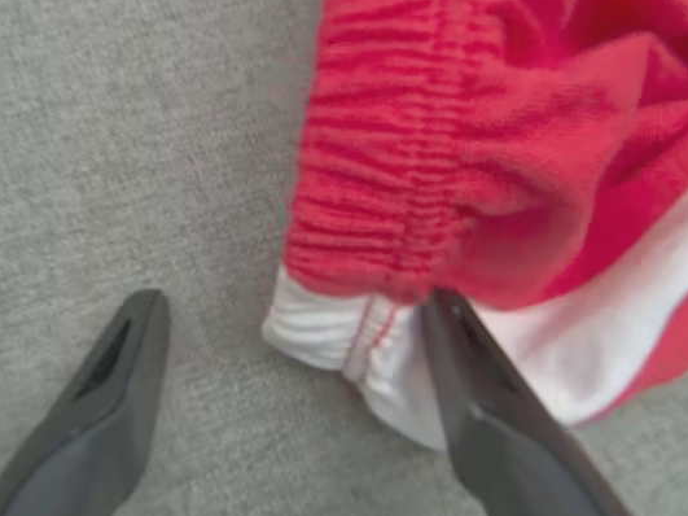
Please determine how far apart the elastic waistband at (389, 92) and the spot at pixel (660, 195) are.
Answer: ~2 inches
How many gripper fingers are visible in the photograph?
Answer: Two gripper fingers
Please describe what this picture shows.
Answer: A red and white fabric garment with a gathered elastic edge lies on a grey textile surface, with two dark gripper fingers reaching in from the bottom of the picture.
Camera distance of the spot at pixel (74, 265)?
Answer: ~4 inches
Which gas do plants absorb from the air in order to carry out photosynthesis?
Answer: Plants absorb carbon dioxide from the air for photosynthesis.
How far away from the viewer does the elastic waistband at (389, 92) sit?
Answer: ~3 inches
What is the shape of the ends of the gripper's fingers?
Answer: Narrow with rounded tips
